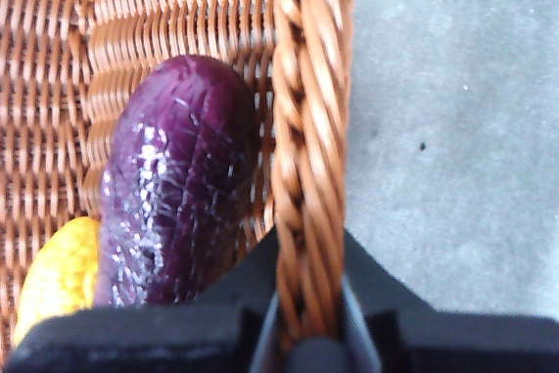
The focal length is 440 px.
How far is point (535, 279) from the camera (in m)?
0.183
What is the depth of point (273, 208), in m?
0.175
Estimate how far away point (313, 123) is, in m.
0.089
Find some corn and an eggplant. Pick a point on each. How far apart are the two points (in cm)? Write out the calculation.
Corn: at (56, 282), depth ≈ 18.4 cm
Eggplant: at (174, 189), depth ≈ 13.7 cm
Offset across the image ≈ 7.8 cm
Depth offset = 18.4 - 13.7 = 4.7 cm
Straight-line distance = sqrt(offset across the image^2 + depth offset^2) = sqrt(7.8^2 + 4.7^2) = 9.1 cm
